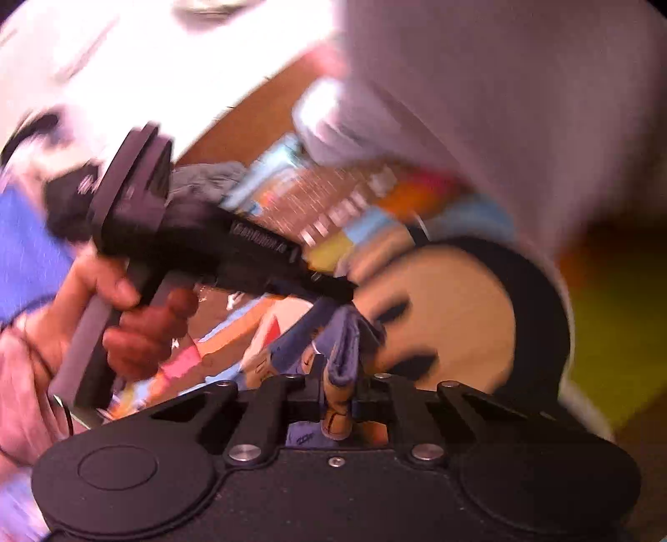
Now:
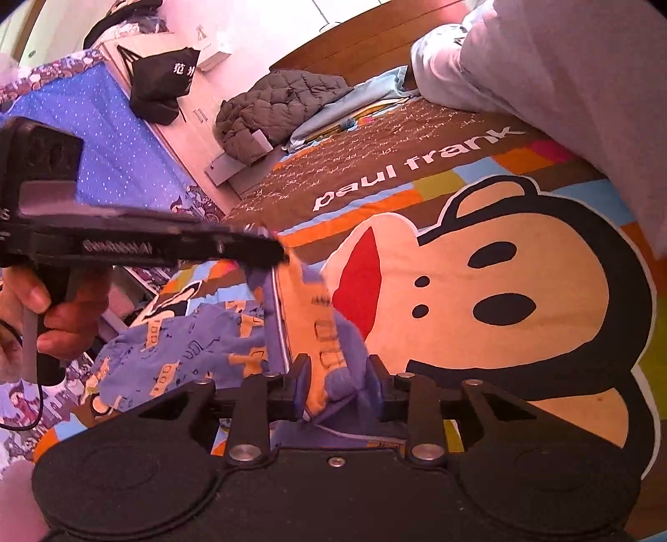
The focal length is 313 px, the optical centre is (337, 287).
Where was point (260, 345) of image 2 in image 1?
hidden
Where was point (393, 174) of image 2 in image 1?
hidden
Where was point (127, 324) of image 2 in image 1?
hidden
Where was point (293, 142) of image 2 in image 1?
hidden
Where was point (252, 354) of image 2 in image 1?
hidden
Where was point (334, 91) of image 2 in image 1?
[233, 177]
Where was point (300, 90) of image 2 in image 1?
[201, 184]
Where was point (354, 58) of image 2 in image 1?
[244, 139]
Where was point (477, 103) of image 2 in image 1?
[359, 152]
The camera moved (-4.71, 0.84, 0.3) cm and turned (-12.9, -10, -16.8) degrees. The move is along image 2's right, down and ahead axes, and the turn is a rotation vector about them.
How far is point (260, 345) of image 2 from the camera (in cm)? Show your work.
Match in image 1: hidden, so can't triangulate
Depth by eye: about 32.3 cm
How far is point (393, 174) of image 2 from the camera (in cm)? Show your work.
Match in image 1: hidden, so can't triangulate
Depth by eye: about 52.0 cm
